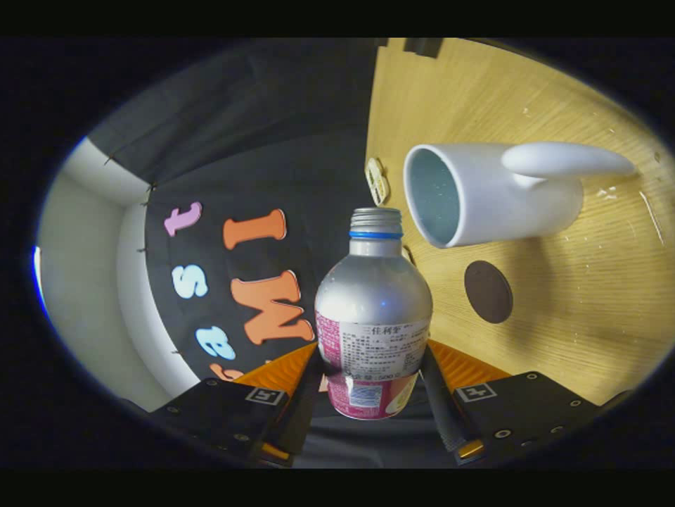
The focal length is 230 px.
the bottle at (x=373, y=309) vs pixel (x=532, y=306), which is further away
It would be pixel (x=532, y=306).
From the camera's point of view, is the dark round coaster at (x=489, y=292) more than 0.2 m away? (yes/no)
yes
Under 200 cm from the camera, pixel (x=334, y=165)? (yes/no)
yes
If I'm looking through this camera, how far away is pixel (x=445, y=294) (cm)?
Roughly 41.3 cm.
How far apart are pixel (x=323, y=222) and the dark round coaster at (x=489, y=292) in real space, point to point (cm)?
Estimated: 80.8 cm.
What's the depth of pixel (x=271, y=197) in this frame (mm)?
It's about 992 mm away.
